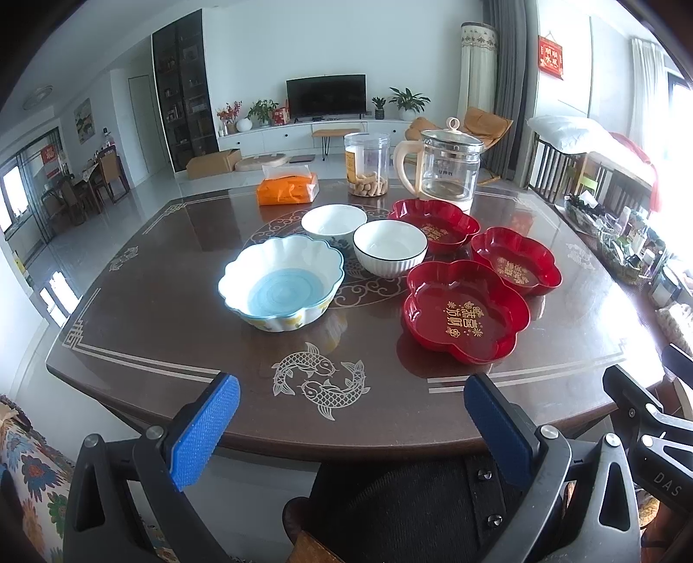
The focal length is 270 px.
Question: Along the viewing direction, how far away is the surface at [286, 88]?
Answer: around 224.6 centimetres

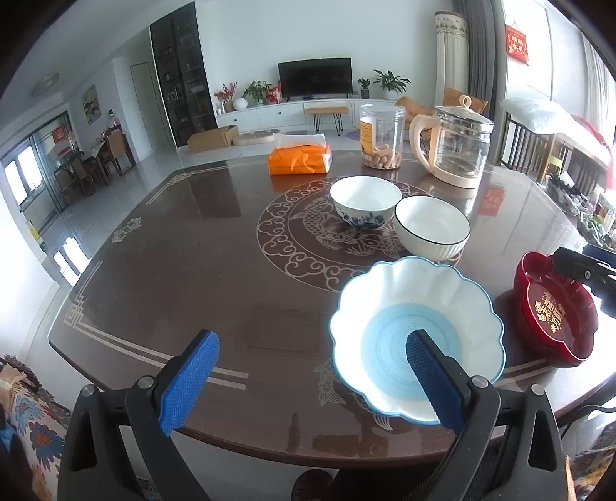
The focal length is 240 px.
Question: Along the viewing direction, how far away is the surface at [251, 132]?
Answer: around 261.3 centimetres

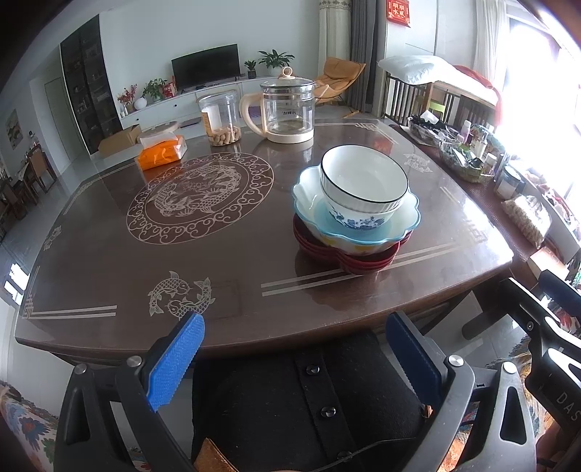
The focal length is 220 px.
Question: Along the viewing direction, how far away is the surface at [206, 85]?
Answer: around 216.1 centimetres

